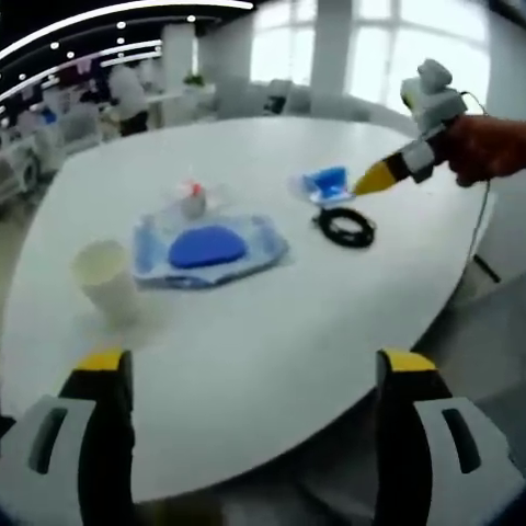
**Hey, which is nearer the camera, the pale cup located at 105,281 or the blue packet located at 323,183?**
The pale cup.

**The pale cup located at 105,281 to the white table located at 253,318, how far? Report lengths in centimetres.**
Around 16.3 centimetres.

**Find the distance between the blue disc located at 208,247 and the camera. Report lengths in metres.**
The camera is 0.322 metres from the blue disc located at 208,247.

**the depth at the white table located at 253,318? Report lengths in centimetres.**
It's 25.9 centimetres away.

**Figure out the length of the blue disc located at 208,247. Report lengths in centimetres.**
It comes to about 10.8 centimetres.

